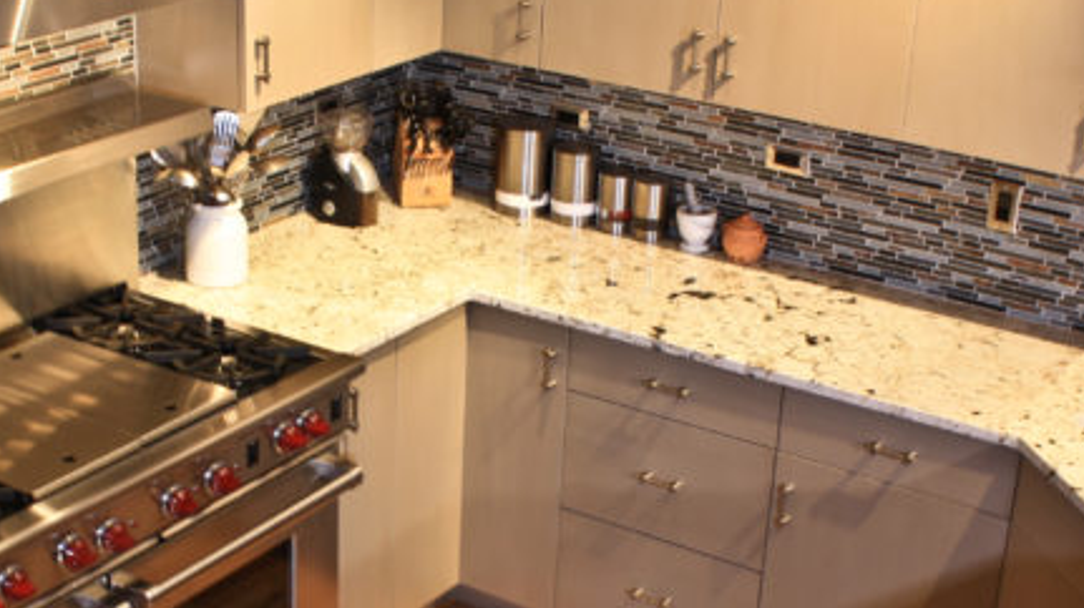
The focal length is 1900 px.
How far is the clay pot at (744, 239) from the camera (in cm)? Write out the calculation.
Edges: (746, 213), (746, 266)
Actual size ≈ 13.2 cm
Size in pixels = 266 - 213 = 53 px
Depth = focal length × actual size / size in pixels = 1900 × 13.2 / 53 = 473.2 cm
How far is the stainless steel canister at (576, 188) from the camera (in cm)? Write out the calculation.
Edges: (573, 139), (573, 224)
Actual size ≈ 21.7 cm
Size in pixels = 224 - 139 = 85 px
Depth = focal length × actual size / size in pixels = 1900 × 21.7 / 85 = 485.1 cm
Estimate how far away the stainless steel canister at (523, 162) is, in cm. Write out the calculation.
Edges: (521, 119), (520, 217)
Actual size ≈ 25.0 cm
Size in pixels = √((521 - 520)² + (217 - 119)²) = 98 px
Depth = focal length × actual size / size in pixels = 1900 × 25.0 / 98 = 484.7 cm
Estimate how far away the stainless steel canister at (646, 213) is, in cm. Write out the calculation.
Edges: (650, 176), (647, 242)
Actual size ≈ 16.7 cm
Size in pixels = √((650 - 647)² + (242 - 176)²) = 66 px
Depth = focal length × actual size / size in pixels = 1900 × 16.7 / 66 = 480.8 cm
